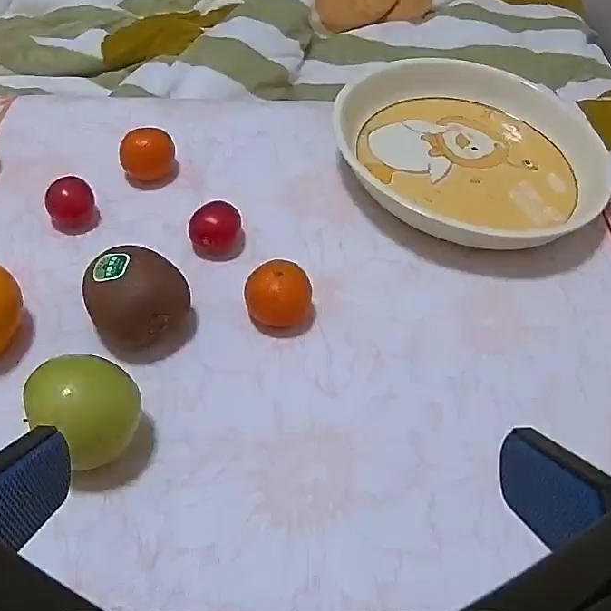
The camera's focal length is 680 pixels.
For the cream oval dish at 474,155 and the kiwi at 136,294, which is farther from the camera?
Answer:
the cream oval dish
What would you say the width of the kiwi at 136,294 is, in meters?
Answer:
0.052 m
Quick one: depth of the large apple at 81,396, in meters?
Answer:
0.280 m
